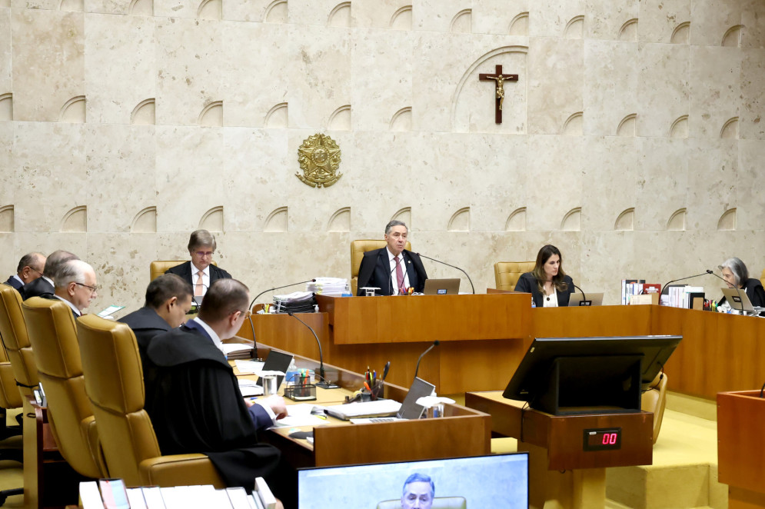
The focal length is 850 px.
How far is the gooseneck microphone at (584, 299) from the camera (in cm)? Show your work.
Opposite edges: (575, 284), (579, 305)
Real size across the view ≈ 17.5 cm
Size in the image = √((579 - 575)² + (305 - 284)²) = 21 px
Distance from the camera = focal length × real size / size in the image = 850 × 17.5 / 21 = 708.3 cm
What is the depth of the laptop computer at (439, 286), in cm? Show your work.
Opposite edges: (424, 286), (459, 286)
Real size across the view ≈ 26.1 cm
Size in the image = 459 - 424 = 35 px
Distance from the camera = focal length × real size / size in the image = 850 × 26.1 / 35 = 633.9 cm
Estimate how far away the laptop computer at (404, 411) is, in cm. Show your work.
Opposite edges: (353, 423), (422, 378)
Real size across the view ≈ 29.0 cm
Size in the image = √((422 - 353)² + (423 - 378)²) = 82 px
Distance from the camera = focal length × real size / size in the image = 850 × 29.0 / 82 = 300.6 cm
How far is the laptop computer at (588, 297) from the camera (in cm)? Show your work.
Opposite edges: (569, 299), (602, 299)
Real size across the view ≈ 26.3 cm
Size in the image = 602 - 569 = 33 px
Distance from the camera = focal length × real size / size in the image = 850 × 26.3 / 33 = 677.4 cm
